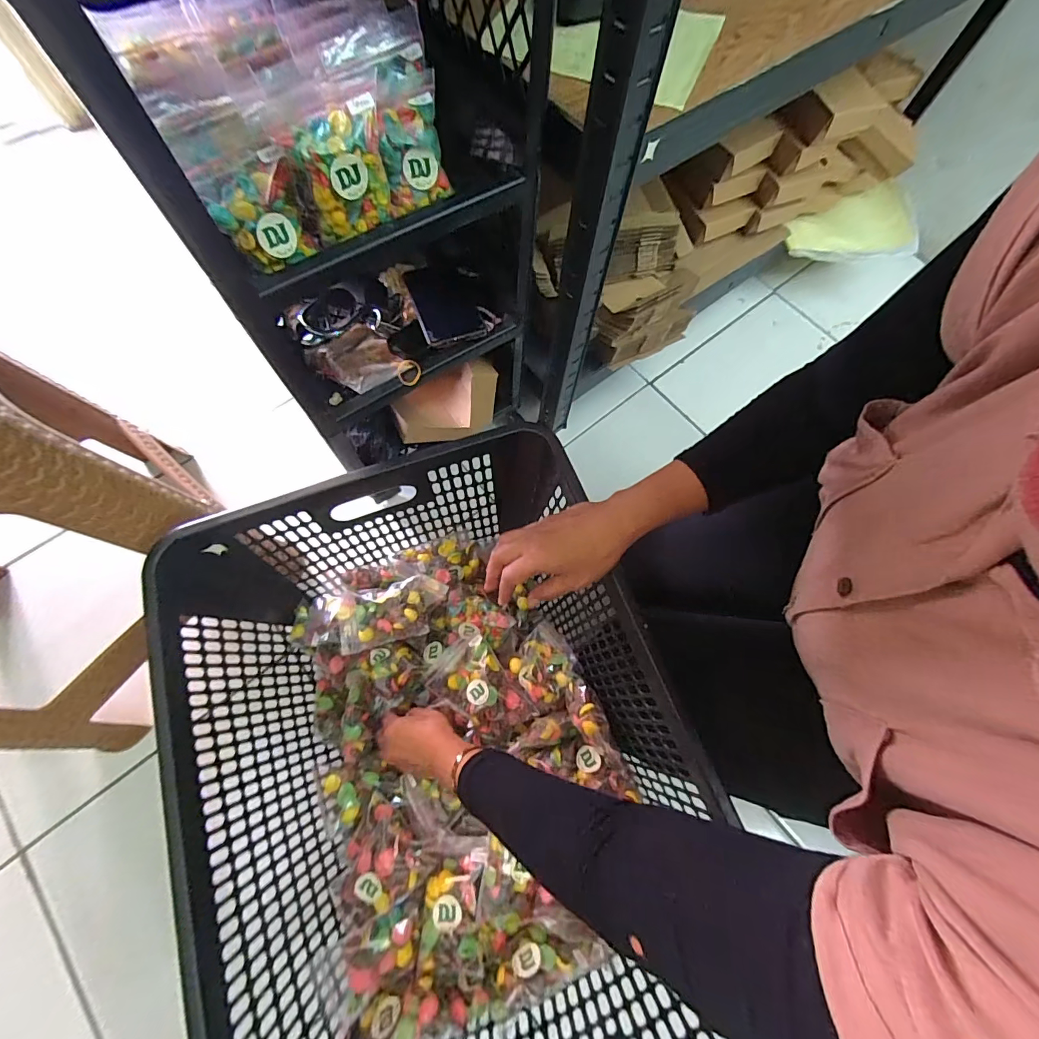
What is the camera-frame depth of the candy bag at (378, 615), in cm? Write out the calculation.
Opposite edges: (292, 638), (446, 595)
Actual span across the view: about 21.1 cm
Span in the image = sqrt((446 - 292)^2 + (638 - 595)^2) = 160 px
Focal length: about 440 px
Distance from the camera = focal length * actual span / span in the image = 440 * 21.1 / 160 = 58.0 cm
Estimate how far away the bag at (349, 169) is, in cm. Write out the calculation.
Opposite edges: (331, 106), (361, 235)
Actual span across the view: about 10.4 cm
Span in the image = sqrt((361 - 331)^2 + (235 - 106)^2) = 132 px
Distance from the camera = focal length * actual span / span in the image = 440 * 10.4 / 132 = 34.7 cm
